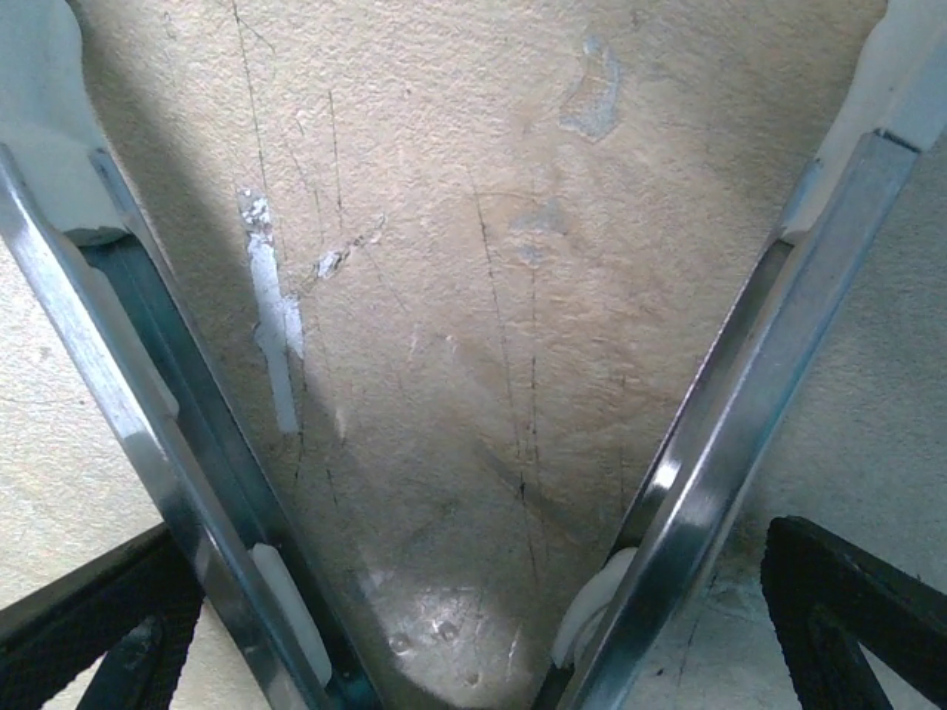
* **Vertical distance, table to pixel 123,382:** 0.8 inches.
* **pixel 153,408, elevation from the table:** 0.7 inches.
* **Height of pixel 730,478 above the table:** 0.8 inches.
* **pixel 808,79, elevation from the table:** 0.0 inches.
